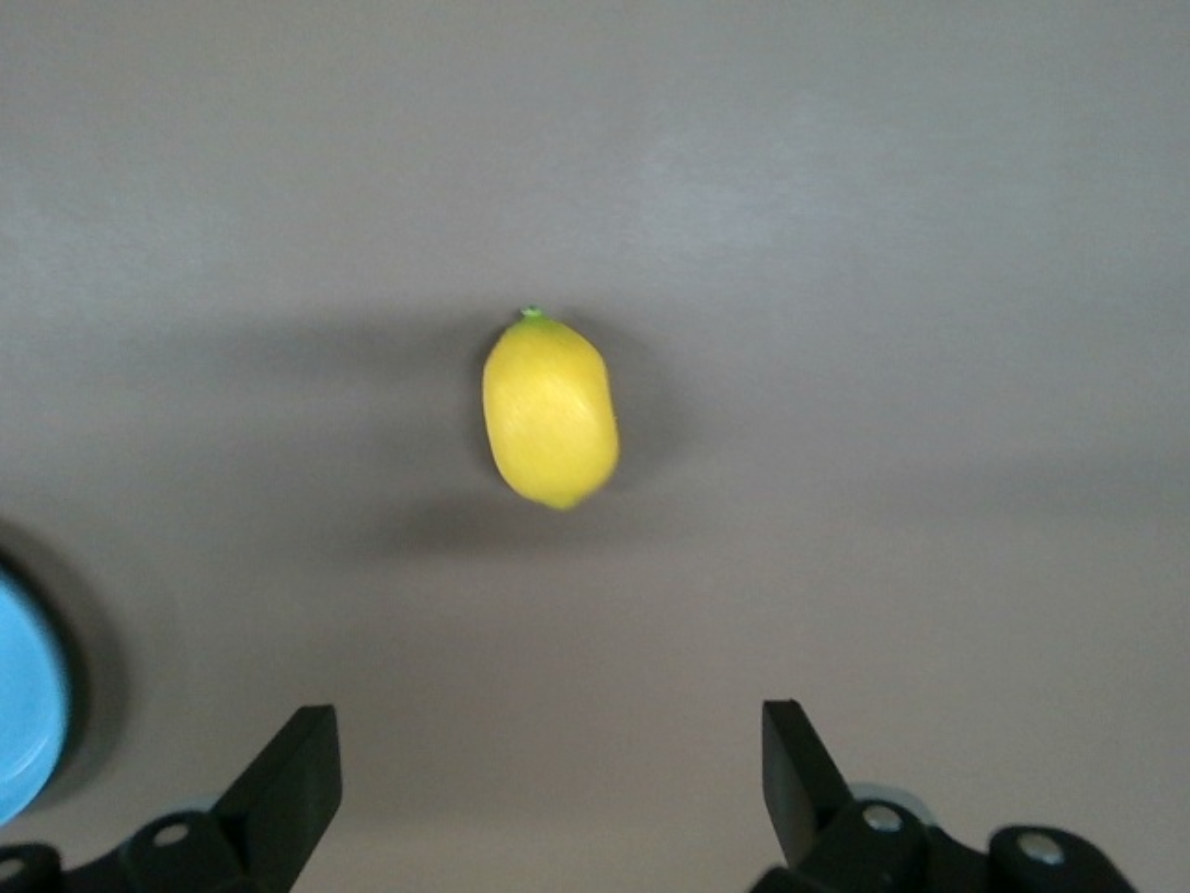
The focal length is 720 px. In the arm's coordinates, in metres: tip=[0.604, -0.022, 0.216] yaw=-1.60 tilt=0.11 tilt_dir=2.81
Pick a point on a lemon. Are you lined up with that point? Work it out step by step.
Lemon: at (551, 413)
Going straight down, the gripper lands at: (584, 497)
Offset right in the image ≈ -0.013 m
Offset up in the image ≈ 0.042 m
Image right, in the arm's axes = (cos(yaw), sin(yaw)) = (cos(-1.60), sin(-1.60)) = (-0.029, -1.000)
Image up, in the arm's axes = (-sin(yaw), cos(yaw)) = (1.000, -0.029)
Move = offset right × image right + offset up × image up = -0.013 × (-0.029, -1.000) + 0.042 × (1.000, -0.029) = (0.042, 0.012) m
Target = tip + move = (0.604, -0.022) + (0.042, 0.012) = (0.646, -0.010) m
Distance to move = √(0.042² + 0.012²) = 0.044 m
Lined up (within 0.02 m)? 0.044 ≥ 0.02, so no
